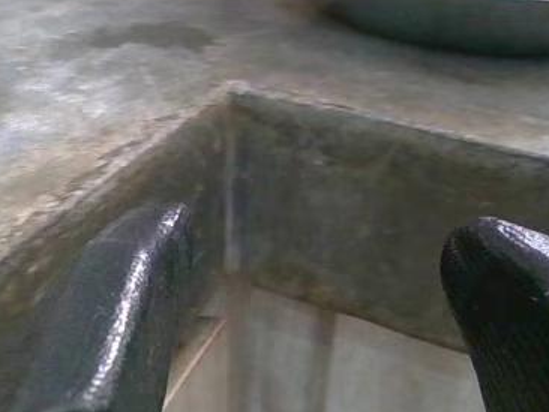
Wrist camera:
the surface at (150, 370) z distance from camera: 7.7 cm
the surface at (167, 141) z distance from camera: 16.2 cm
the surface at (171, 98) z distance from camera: 18.0 cm
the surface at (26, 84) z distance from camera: 18.6 cm
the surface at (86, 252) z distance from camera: 9.1 cm
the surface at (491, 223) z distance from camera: 9.6 cm
